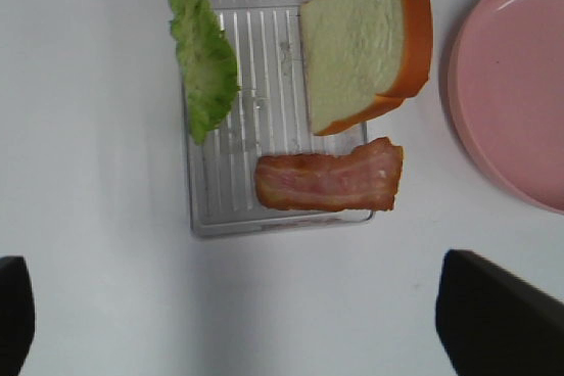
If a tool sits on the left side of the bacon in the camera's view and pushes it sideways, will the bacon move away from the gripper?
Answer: yes
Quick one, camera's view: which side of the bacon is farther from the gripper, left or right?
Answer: right
